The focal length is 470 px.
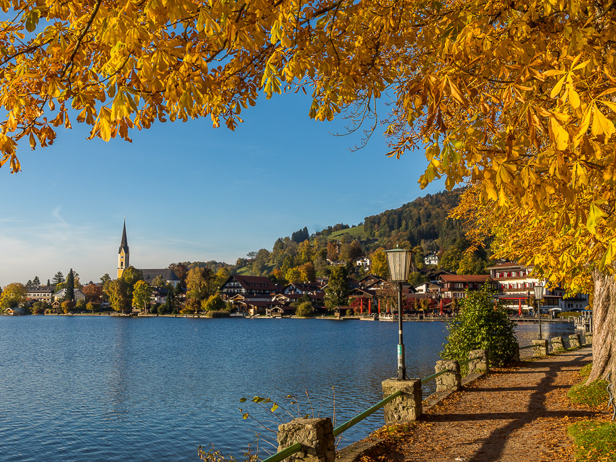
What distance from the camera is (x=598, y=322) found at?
12688mm

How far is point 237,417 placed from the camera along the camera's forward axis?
719 inches

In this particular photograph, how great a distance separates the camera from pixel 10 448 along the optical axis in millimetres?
15196

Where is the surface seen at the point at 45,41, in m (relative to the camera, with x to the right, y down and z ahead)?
(-2.13, -1.54, 3.73)

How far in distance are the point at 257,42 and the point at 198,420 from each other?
17.0m

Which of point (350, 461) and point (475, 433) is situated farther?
point (475, 433)

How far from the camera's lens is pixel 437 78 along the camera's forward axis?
3268 millimetres

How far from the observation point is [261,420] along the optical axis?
1699 centimetres

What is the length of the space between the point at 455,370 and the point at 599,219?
10.6m

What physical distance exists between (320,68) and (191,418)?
56.0 ft

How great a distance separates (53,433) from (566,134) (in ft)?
63.1

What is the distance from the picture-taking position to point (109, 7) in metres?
4.06

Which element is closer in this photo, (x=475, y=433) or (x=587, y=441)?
(x=587, y=441)

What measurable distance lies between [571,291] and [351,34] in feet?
50.2

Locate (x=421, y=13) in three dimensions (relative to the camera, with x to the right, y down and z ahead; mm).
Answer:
(1321, -2530, 5482)

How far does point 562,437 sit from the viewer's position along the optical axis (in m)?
8.41

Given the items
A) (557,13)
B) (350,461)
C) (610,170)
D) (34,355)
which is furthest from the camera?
(34,355)

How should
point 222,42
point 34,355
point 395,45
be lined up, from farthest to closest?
point 34,355
point 395,45
point 222,42

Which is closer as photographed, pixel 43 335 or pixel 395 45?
pixel 395 45

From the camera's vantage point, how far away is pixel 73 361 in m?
36.0

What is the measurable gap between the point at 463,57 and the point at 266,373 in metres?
27.6

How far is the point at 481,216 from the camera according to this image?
638 inches

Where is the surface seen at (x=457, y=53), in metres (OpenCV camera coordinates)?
(1.19, -1.42, 3.77)
